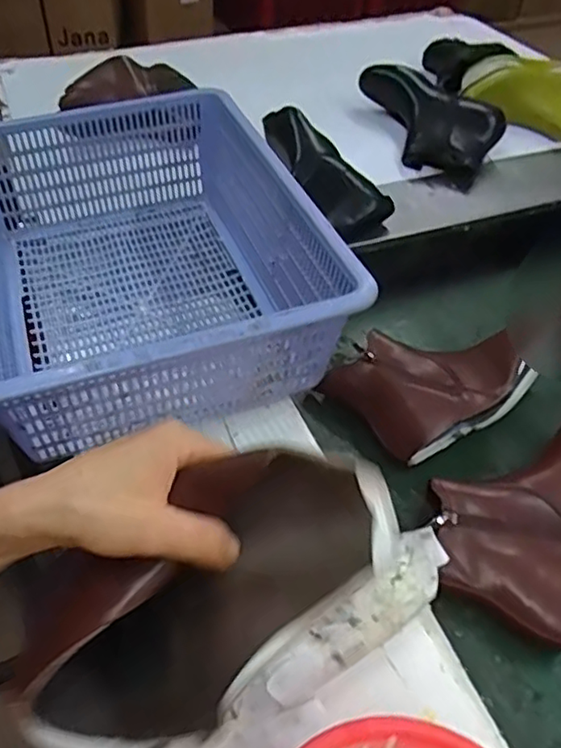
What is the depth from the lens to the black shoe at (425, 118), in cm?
103.7
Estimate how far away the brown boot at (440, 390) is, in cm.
68.8
